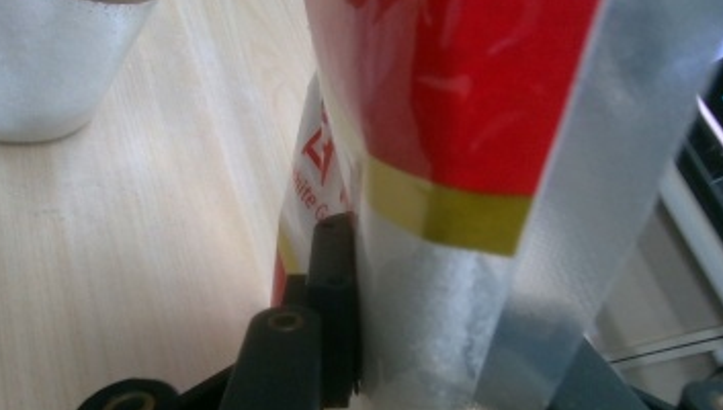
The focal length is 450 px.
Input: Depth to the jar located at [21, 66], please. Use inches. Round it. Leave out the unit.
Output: 5
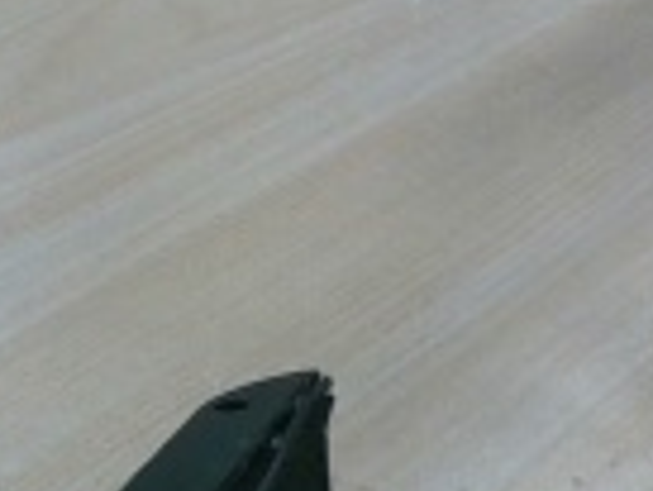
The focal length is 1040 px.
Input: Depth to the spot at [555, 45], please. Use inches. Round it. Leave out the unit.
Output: 9
